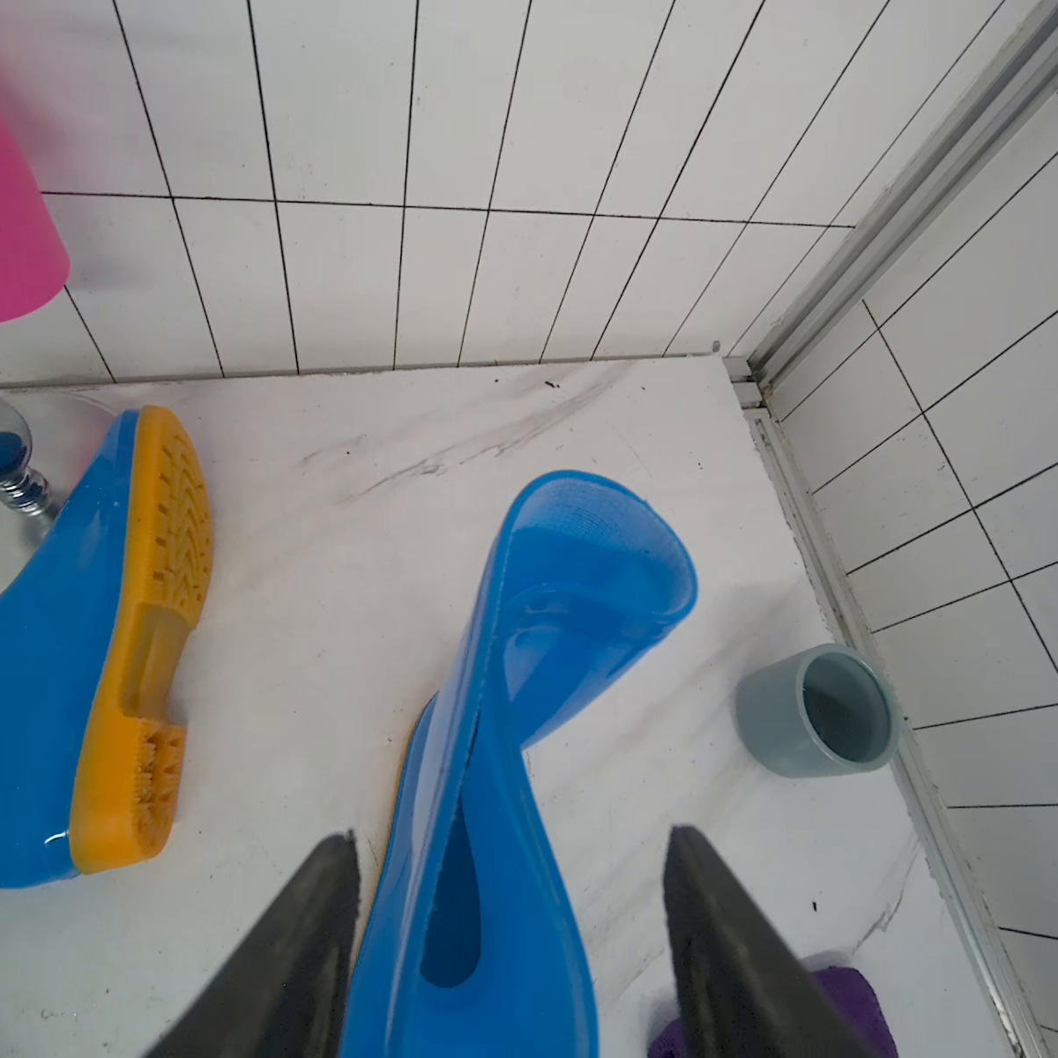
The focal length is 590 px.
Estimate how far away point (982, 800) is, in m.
0.476
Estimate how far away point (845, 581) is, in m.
0.572
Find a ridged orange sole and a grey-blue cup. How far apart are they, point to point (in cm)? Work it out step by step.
Ridged orange sole: at (131, 743), depth ≈ 29.4 cm
Grey-blue cup: at (790, 725), depth ≈ 38.3 cm
Gap in the image plane ≈ 36.9 cm
Depth gap = 38.3 − 29.4 = 8.9 cm
Distance = √(gap in the image plane² + depth gap²) = √(36.9² + 8.9²) = 38.0 cm
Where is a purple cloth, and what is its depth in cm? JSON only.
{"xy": [843, 982], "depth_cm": 37.3}
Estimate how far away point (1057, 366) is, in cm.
39.8
